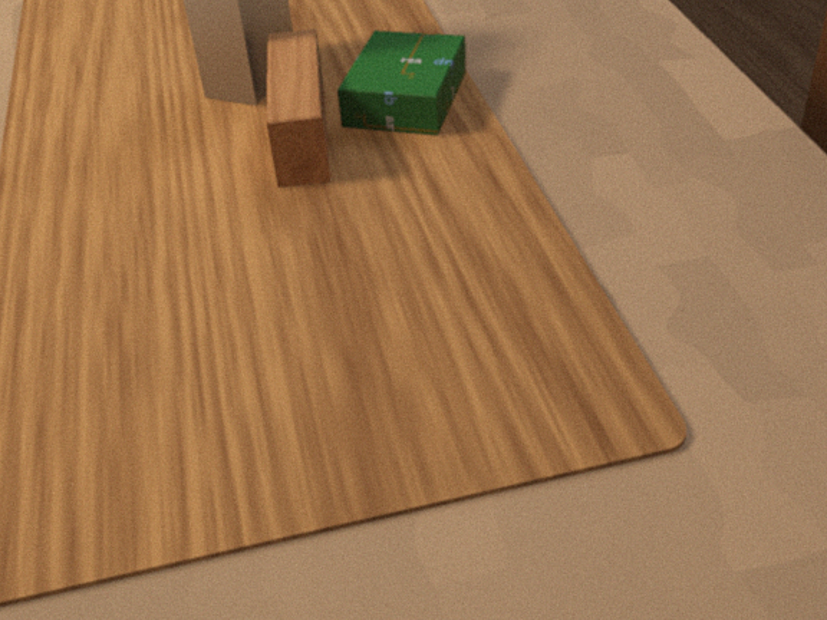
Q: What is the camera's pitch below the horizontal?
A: ~42°
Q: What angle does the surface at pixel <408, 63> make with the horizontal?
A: ~0°
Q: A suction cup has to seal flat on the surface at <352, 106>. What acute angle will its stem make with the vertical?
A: ~90°
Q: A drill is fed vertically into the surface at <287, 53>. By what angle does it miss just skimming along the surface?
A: ~90°
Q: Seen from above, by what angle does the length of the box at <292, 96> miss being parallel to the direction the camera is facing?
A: ~3°
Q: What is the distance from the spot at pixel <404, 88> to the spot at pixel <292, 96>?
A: ~6 cm
